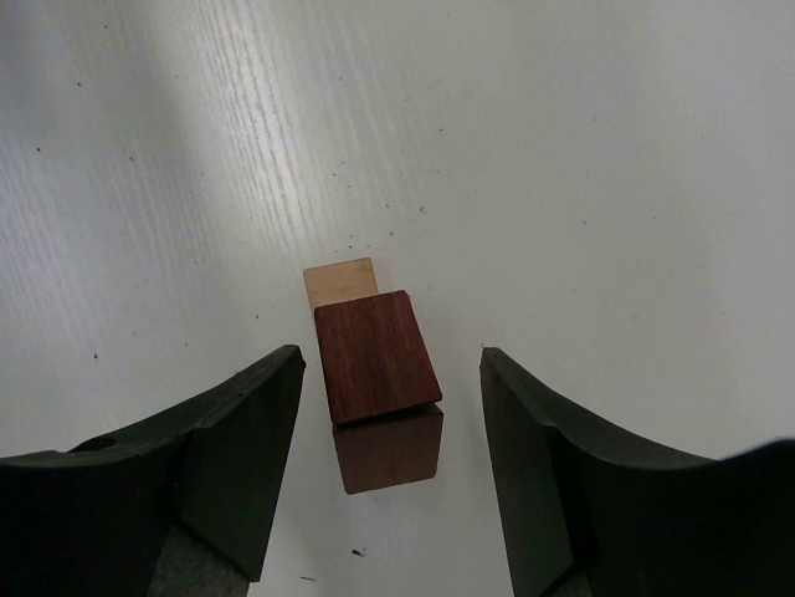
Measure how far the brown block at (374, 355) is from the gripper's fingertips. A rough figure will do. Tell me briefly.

roughly 1 centimeter

